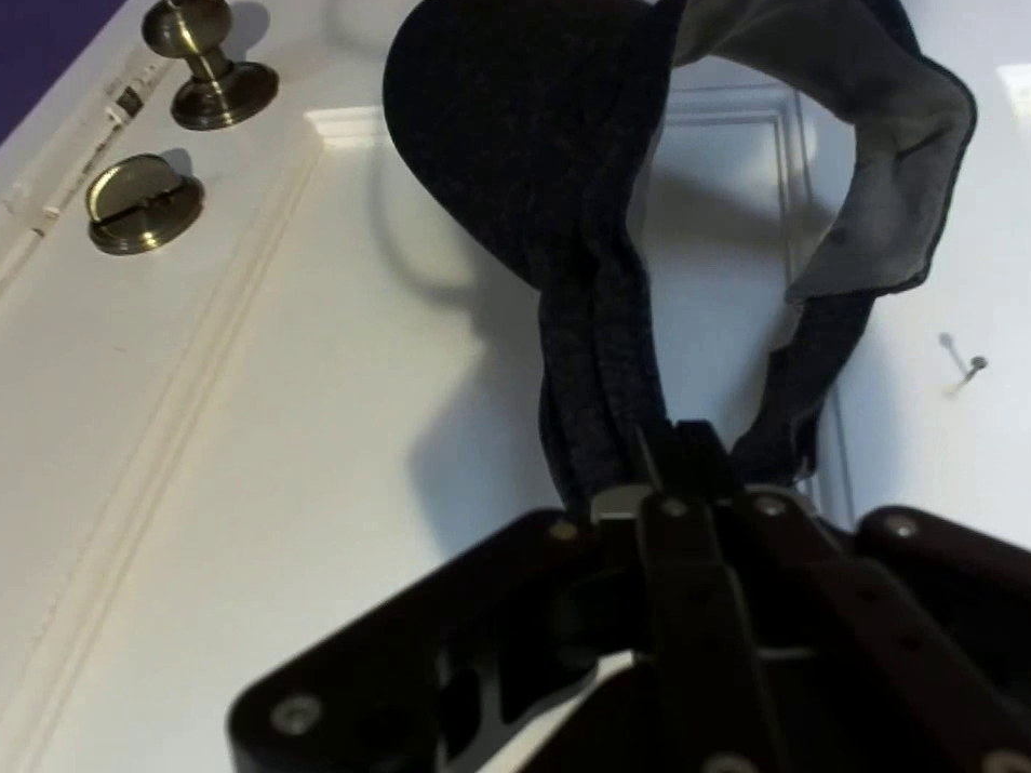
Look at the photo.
Horizontal centring requires the brass knob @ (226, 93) to move toward the right.
Going from the brass knob @ (226, 93) to the deadbolt @ (144, 198) in camera left/right, up/down and forward/back terms: 2.0 cm to the left, 8.1 cm down and 6.5 cm back.
